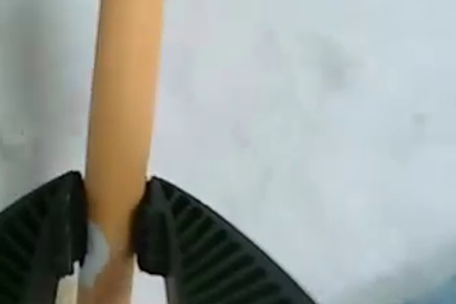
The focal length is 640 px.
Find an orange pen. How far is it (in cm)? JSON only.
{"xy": [128, 14], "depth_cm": 11.9}
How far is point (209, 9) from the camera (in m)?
0.145
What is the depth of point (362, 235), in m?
0.153
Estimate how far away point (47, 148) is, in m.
0.153
